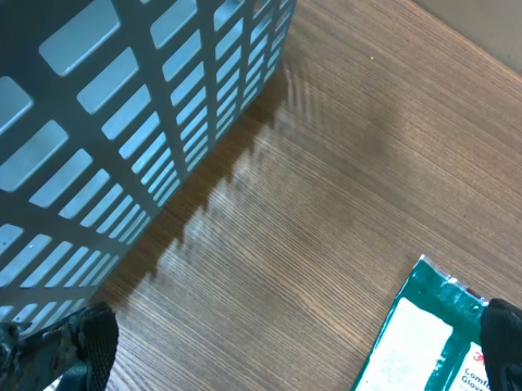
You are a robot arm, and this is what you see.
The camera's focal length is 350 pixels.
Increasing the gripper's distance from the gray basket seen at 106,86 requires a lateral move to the right.
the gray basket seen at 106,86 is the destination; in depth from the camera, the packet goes closer
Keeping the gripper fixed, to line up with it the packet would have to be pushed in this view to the left.
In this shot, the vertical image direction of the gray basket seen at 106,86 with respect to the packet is up.
